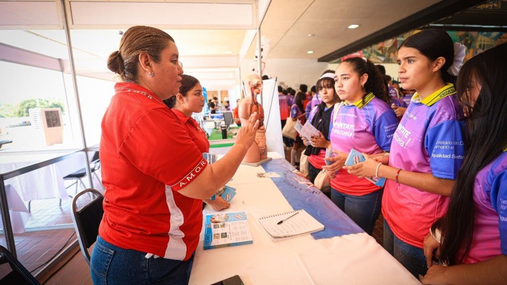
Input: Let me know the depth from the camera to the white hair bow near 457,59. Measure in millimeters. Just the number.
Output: 885
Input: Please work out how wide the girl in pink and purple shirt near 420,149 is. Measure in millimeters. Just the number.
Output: 396
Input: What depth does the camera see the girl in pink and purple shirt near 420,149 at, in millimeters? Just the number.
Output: 877
